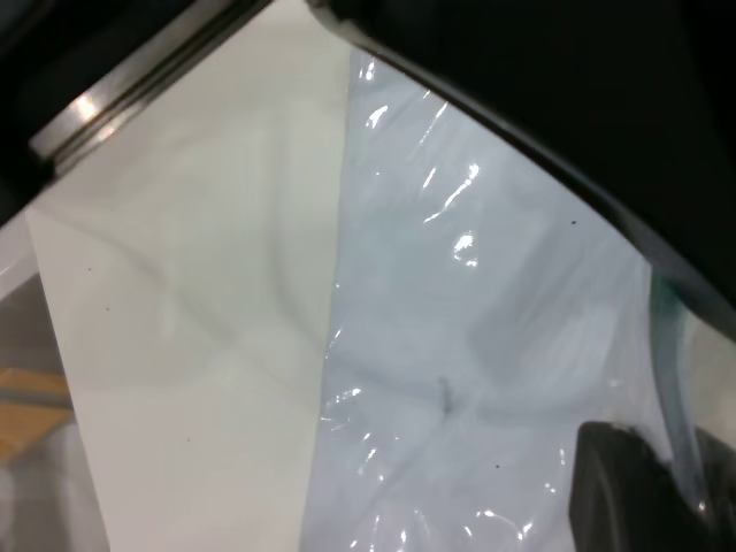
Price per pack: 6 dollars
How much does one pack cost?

6 dollars

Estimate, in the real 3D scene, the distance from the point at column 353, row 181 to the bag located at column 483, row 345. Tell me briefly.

9.6cm or so.

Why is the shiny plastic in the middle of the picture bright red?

The shiny plastic isn't red; it is a pale bluish white.

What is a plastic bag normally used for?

Holding or carrying things

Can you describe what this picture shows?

A close view of a pale, shiny plastic bag lying on a flat white surface, with dark gripper parts at the edges and a bit of tan material at the left.

